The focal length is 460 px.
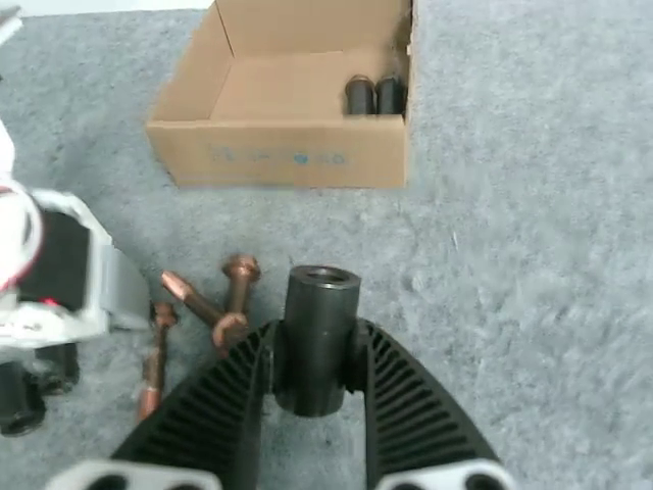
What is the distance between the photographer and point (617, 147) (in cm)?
27.4

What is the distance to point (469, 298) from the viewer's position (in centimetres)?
22.9

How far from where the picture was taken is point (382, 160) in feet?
0.852

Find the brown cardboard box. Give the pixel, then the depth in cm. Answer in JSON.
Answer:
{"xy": [285, 154], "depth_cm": 26.5}

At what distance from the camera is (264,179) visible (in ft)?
0.936

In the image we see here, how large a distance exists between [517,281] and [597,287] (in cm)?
3.6

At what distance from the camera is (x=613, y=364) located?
0.663ft

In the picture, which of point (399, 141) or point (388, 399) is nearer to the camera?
point (388, 399)

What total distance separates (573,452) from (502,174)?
0.154 m

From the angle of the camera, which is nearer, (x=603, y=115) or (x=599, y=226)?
(x=599, y=226)

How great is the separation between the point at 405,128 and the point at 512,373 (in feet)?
0.427

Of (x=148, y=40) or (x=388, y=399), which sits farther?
(x=148, y=40)

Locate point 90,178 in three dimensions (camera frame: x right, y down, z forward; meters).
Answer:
(-0.174, -0.047, 0.324)

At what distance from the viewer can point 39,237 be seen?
0.135 m

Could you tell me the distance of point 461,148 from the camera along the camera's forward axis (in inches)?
11.44

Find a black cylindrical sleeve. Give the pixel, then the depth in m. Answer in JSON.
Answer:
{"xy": [317, 326], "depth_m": 0.116}

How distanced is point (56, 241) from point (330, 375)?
95 millimetres

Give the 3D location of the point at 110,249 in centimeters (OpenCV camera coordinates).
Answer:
(-8.2, 0.1, 16.6)

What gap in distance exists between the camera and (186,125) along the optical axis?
0.851ft
